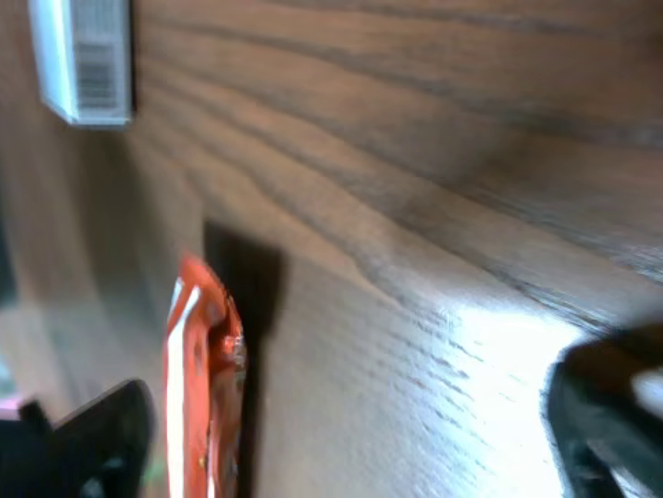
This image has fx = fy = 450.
[request] Looking at this photo, what's the depth of the point at (412,374) (inches)?
[reply] about 4.8 in
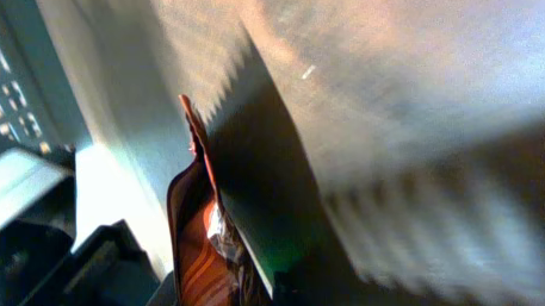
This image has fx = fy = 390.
[request] Looking at this photo, what's the depth of the point at (13,88) (inches)?
[reply] about 14.1 in
